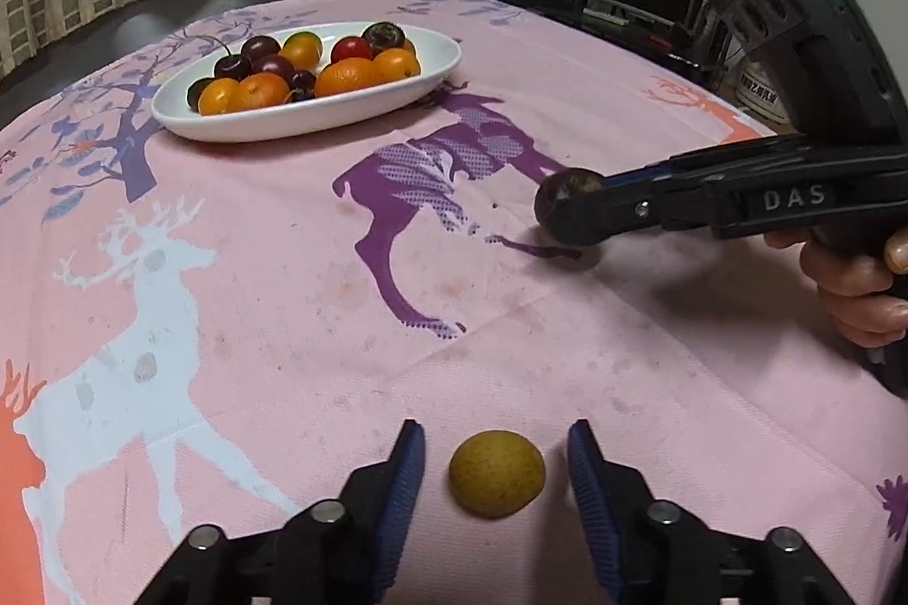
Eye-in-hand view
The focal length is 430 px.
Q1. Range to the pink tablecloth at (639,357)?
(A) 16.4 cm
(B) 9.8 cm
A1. (A)

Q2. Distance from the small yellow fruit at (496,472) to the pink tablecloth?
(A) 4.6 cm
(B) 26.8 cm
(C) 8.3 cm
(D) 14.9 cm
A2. (C)

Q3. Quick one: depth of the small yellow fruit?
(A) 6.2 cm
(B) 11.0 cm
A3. (B)

